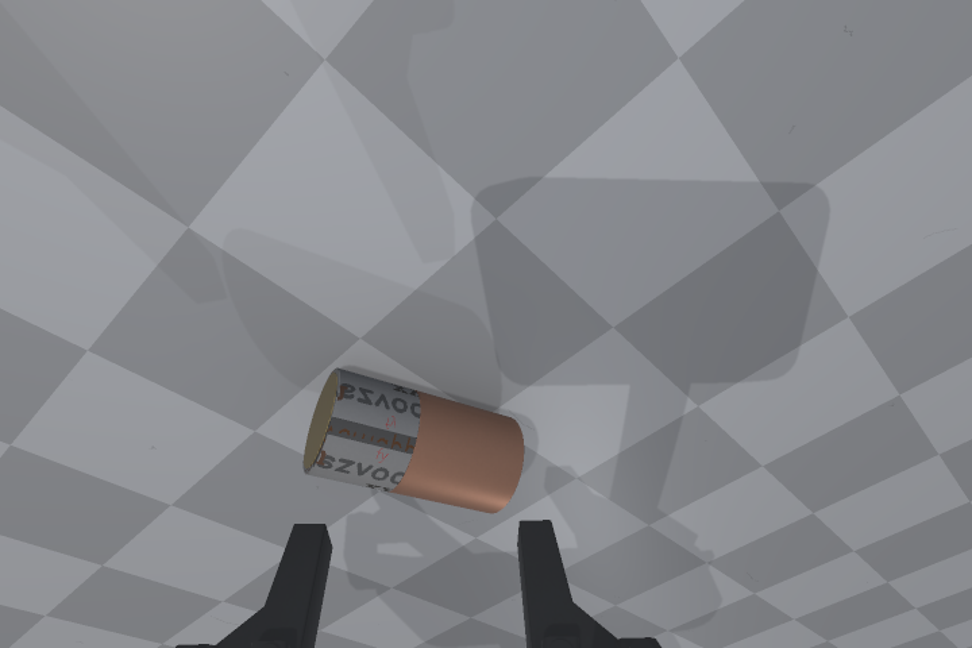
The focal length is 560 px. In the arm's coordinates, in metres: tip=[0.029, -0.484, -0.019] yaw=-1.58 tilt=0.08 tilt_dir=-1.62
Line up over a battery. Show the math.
Battery: pixel (413, 444)
Where the gripper would land: (422, 498)
Offset right in the picture ~ 0.000 m
Offset up in the picture ~ 0.018 m
Picture right, in the arm's axes = (cos(yaw), sin(yaw)) = (cos(-1.58), sin(-1.58)) = (-0.009, -1.000)
Picture up, in the arm's axes = (-sin(yaw), cos(yaw)) = (1.000, -0.009)
Move = offset right * picture right + offset up * picture up = 0.000 * (-0.009, -1.000) + 0.018 * (1.000, -0.009) = (0.018, 0.000) m
New position = tip + move = (0.029, -0.484) + (0.018, 0.000) = (0.047, -0.484) m
Length of the move = sqrt(0.018**2 + 0.000**2) = 0.018 m
Lined up before moving (within 0.02 m)? 0.018 < 0.02, so yes
